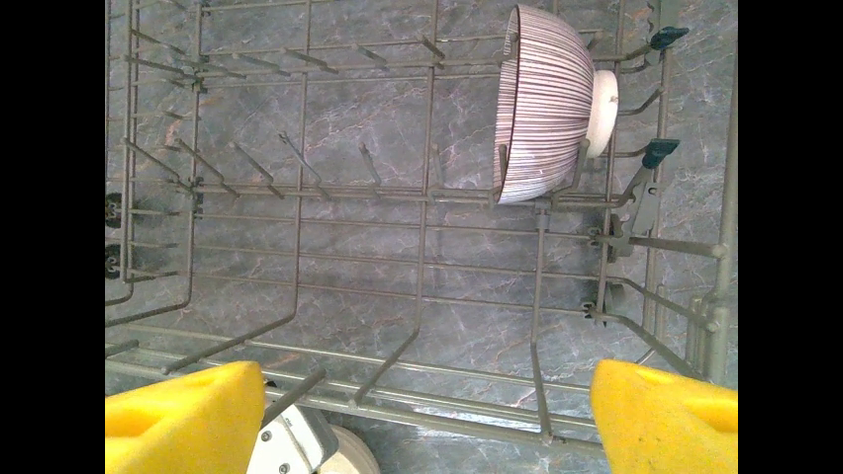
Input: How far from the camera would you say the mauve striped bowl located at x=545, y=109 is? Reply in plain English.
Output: Looks like 18.0 centimeters.
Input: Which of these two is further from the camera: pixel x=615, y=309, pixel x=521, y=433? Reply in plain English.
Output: The farther one is pixel x=615, y=309.
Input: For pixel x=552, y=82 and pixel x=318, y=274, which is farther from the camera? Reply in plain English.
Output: It's pixel x=318, y=274.
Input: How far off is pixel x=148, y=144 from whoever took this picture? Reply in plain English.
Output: About 40.1 centimeters.
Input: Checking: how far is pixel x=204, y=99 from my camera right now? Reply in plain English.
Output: That's 38.6 centimeters.
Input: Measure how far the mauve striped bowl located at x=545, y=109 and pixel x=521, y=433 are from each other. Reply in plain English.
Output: Roughly 14.3 centimeters.
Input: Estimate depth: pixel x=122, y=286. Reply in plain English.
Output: Somewhere near 40.9 centimeters.
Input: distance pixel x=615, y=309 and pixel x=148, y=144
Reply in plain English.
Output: I'd say 46.9 centimeters.
